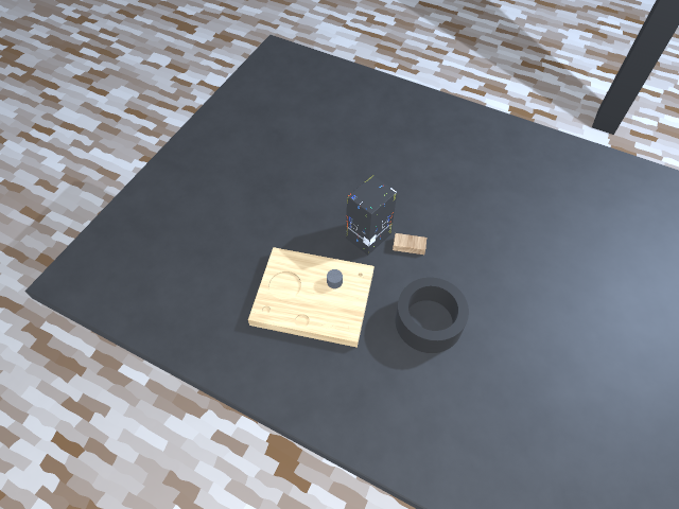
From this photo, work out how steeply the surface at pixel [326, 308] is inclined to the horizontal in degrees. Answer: approximately 0 degrees
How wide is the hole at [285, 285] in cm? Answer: approximately 5.2 cm
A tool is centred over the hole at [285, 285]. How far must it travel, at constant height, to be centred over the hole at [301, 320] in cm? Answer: approximately 7.0 cm
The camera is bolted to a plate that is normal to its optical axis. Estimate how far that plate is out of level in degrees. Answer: approximately 33 degrees
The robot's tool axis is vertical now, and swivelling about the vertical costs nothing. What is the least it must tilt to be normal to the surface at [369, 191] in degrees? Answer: approximately 0 degrees
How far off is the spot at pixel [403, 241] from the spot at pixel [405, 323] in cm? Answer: approximately 17.3 cm
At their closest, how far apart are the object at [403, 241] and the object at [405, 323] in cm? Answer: approximately 7.2 cm
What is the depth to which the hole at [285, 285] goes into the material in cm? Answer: approximately 0.4 cm
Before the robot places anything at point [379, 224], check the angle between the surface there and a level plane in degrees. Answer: approximately 90 degrees
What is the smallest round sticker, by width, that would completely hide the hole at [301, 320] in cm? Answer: approximately 2.3 cm
